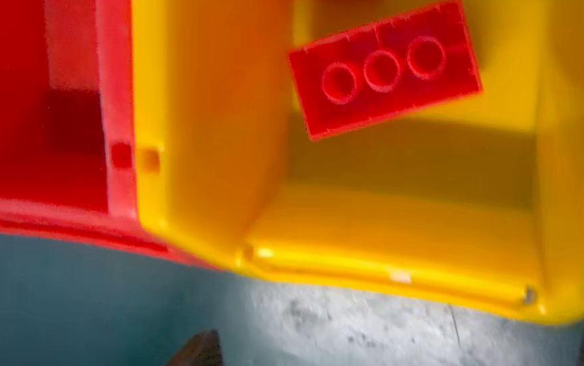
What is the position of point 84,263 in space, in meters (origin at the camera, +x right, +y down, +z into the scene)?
(-0.100, 0.035, 0.258)

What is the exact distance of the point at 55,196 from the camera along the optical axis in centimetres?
19.1

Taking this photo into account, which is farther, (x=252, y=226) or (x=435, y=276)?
(x=252, y=226)

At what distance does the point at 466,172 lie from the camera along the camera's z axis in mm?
164

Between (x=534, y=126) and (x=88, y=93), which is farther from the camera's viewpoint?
(x=88, y=93)

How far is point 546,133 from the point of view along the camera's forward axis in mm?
137

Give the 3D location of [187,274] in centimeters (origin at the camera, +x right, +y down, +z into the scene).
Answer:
(-4.7, 3.8, 23.6)

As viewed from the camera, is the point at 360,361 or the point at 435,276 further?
the point at 360,361

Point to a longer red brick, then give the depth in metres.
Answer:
(384, 67), 0.146 metres

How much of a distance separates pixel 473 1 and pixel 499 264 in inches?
3.35

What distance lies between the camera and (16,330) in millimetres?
289

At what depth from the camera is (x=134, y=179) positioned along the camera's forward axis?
12.6 cm

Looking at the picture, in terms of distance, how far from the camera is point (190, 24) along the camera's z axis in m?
0.118

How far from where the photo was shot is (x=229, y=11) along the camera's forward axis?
132 mm

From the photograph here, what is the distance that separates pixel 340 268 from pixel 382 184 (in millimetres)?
42

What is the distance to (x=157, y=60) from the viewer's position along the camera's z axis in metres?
0.114

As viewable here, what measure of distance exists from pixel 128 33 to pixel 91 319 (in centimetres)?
18.9

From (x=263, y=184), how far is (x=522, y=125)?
0.316 ft
